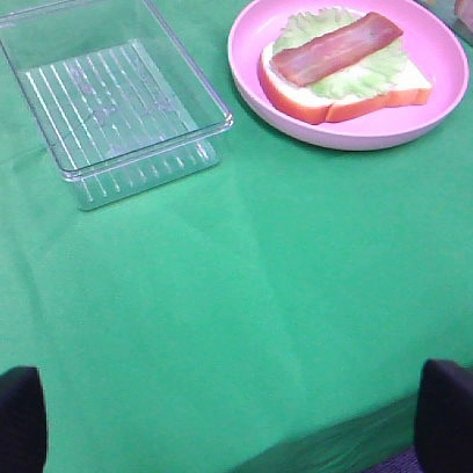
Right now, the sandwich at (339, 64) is 0.432 m from the gripper tips.
